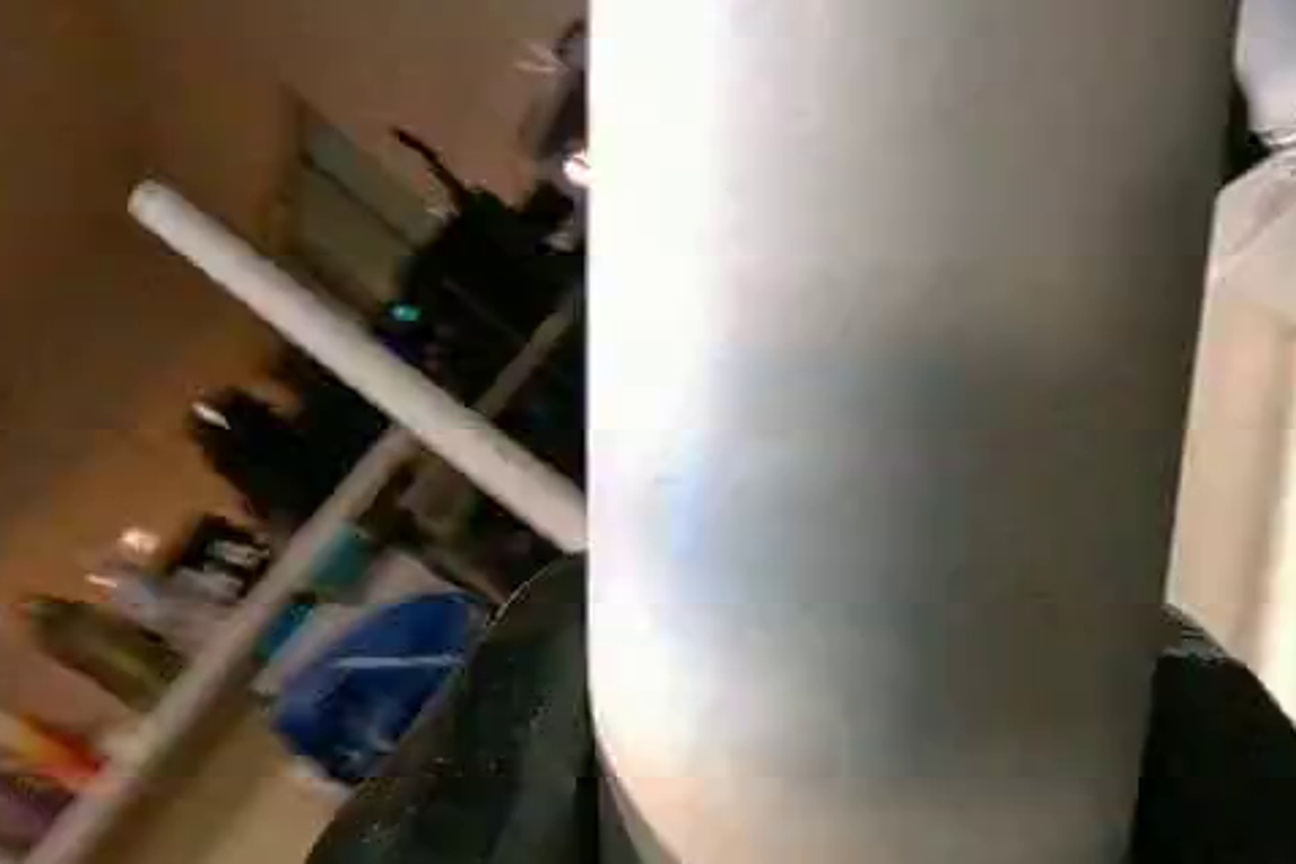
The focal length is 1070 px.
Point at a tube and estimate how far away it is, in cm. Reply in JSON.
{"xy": [906, 107], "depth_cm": 5.9}
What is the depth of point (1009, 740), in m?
0.069
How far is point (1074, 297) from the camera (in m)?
0.062
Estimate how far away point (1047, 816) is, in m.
0.073
